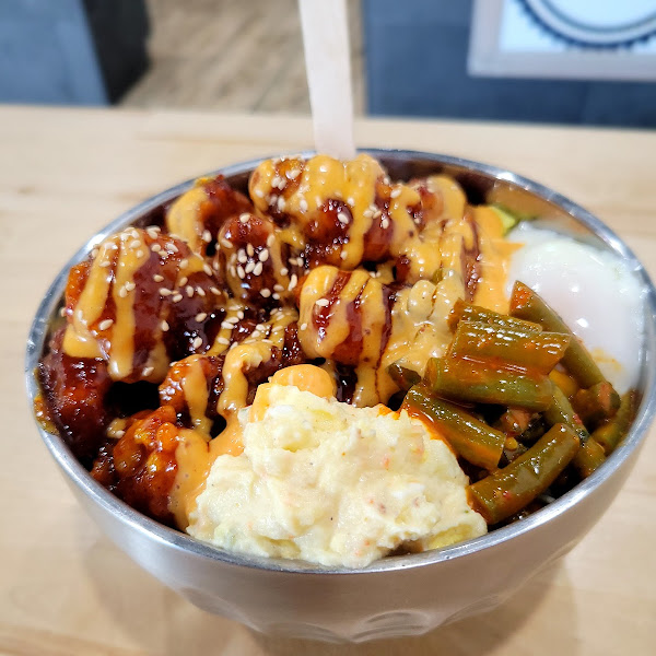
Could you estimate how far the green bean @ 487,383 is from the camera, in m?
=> 0.27 m
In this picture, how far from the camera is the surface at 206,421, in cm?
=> 29 cm
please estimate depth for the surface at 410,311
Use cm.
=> 29 cm
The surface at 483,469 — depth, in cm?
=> 27 cm
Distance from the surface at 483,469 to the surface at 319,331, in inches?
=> 2 in
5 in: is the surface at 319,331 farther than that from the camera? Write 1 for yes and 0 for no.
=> 1
